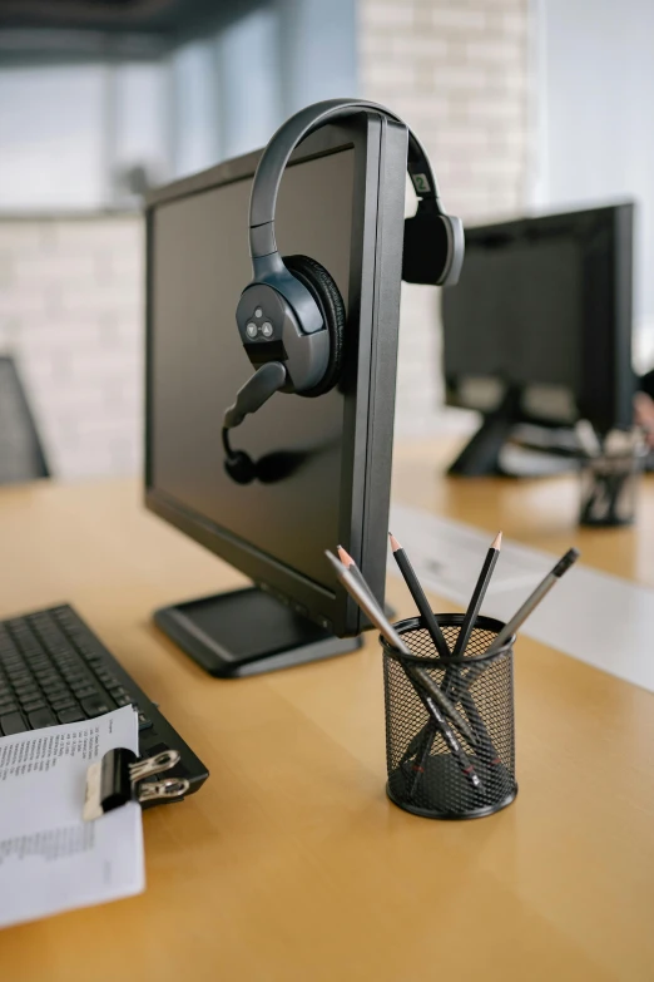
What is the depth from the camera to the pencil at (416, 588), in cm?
69.7
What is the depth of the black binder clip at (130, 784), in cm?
64.0
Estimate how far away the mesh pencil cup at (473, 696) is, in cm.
64.5
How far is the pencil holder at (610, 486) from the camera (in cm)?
142.6
